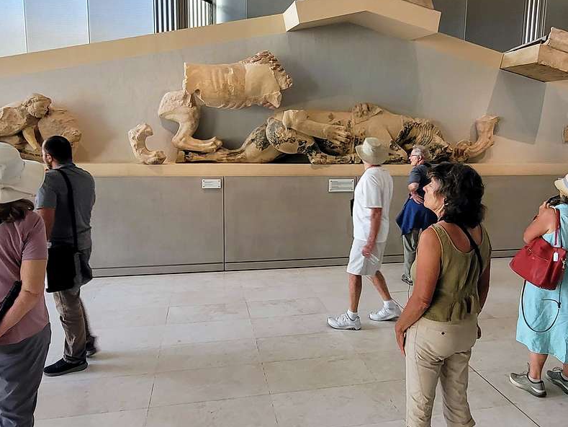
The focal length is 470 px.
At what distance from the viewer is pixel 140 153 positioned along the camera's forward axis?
5834mm

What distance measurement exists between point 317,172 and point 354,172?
529mm

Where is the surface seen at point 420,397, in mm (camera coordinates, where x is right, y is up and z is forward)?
(556, -754, 1920)

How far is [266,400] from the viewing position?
2.98 metres

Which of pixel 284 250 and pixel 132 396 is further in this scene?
pixel 284 250

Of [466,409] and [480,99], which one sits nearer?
[466,409]

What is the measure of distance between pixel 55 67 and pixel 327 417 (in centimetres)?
534

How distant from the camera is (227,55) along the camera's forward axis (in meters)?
6.44

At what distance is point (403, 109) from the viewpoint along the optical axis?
7.15m

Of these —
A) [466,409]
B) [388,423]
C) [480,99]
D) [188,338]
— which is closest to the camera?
[466,409]

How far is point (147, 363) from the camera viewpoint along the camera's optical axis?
349 centimetres

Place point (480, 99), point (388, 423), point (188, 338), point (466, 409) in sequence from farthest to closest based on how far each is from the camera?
point (480, 99) > point (188, 338) > point (388, 423) > point (466, 409)

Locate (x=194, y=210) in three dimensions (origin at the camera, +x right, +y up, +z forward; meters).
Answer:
(-1.15, 0.03, 6.03)

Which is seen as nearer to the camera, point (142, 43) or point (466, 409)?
point (466, 409)

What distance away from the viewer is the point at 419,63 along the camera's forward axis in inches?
283

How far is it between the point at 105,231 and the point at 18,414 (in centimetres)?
417

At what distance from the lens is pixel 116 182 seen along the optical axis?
19.0 feet

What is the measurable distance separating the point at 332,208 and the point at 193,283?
214 centimetres

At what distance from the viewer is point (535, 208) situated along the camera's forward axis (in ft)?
24.2

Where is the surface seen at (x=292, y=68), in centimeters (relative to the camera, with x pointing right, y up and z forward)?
(11, 201, 672)

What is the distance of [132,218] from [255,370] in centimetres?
316

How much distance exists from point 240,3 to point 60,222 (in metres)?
10.6

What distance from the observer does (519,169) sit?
733cm
